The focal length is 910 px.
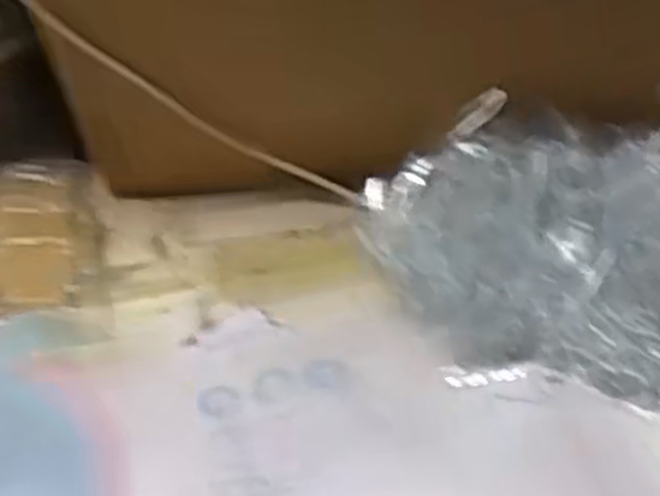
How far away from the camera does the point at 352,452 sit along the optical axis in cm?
43.6

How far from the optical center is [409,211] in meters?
0.515

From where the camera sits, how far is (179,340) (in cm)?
50.1

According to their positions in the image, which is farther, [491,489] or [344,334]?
[344,334]

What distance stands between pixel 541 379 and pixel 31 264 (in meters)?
0.285

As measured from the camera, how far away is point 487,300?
0.481 m

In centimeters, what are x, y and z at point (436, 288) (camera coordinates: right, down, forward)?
(5.7, 2.1, 48.8)

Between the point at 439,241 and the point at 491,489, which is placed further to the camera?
the point at 439,241

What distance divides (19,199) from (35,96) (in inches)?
2.36

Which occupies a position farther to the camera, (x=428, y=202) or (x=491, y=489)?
(x=428, y=202)

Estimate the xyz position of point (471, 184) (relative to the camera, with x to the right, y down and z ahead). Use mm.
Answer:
(80, -36, 517)

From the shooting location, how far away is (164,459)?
445 millimetres

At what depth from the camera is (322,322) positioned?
19.69 inches

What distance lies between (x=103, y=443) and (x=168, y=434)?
28 millimetres

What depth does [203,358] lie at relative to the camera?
0.488 metres

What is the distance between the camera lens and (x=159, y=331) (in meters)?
0.506

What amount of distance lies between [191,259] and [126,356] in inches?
3.20

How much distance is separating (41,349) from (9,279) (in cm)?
6.0

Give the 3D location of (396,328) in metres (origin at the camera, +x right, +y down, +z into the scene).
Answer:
(0.036, 0.042, 0.487)

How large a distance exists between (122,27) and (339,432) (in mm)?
233

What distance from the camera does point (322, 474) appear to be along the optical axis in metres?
0.430
